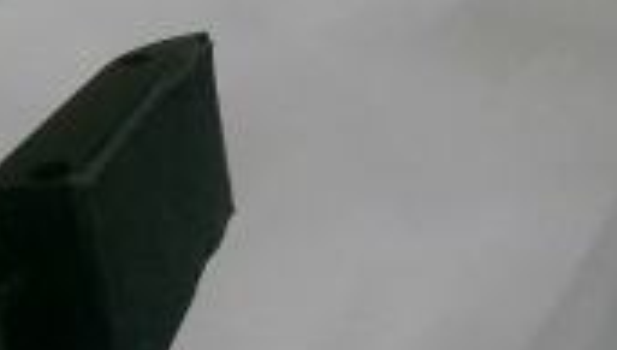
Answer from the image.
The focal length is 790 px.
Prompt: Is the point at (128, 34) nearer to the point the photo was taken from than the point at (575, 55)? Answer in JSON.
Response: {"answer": true}

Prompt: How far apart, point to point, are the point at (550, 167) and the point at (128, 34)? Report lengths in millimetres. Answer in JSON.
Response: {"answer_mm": 149}

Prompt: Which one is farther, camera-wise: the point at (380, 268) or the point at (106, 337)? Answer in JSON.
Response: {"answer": "point at (380, 268)"}

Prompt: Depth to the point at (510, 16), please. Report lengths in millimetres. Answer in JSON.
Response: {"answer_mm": 312}

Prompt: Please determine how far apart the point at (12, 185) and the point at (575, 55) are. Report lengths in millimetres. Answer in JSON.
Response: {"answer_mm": 278}

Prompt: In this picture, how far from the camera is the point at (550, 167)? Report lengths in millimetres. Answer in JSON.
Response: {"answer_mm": 274}

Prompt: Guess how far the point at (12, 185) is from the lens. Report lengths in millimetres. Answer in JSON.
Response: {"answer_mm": 77}

